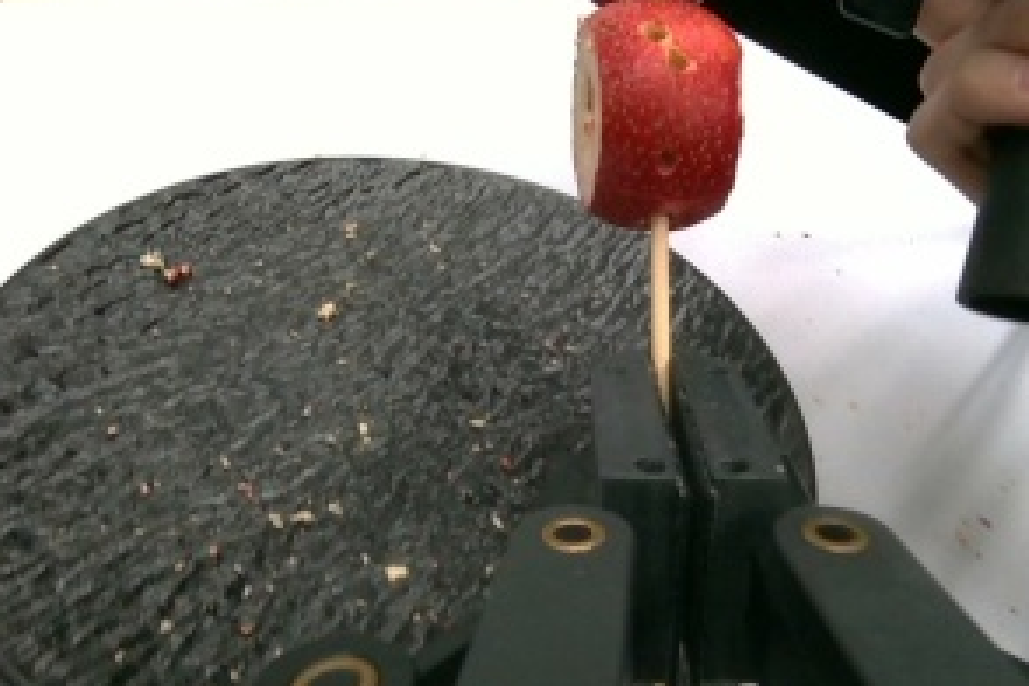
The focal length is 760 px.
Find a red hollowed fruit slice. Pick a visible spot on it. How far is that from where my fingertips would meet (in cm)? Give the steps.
Where the fingertips would meet: pixel (646, 421), depth ~ 11.4 cm
Red hollowed fruit slice: pixel (656, 127), depth ~ 9.4 cm
Ahead = object depth - fingertip depth = 9.4 - 11.4 = -2.0 cm
Right of the fingertips ~ 0.0 cm
Down from the fingertips ~ -3.8 cm
Straight-line distance = sqrt(ahead**2 + right**2 + down**2) = sqrt((-2.0)**2 + 0.0**2 + (-3.8)**2) = 4.3 cm
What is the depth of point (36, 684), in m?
0.124
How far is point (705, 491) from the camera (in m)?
0.078
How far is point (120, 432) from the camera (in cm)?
17.2
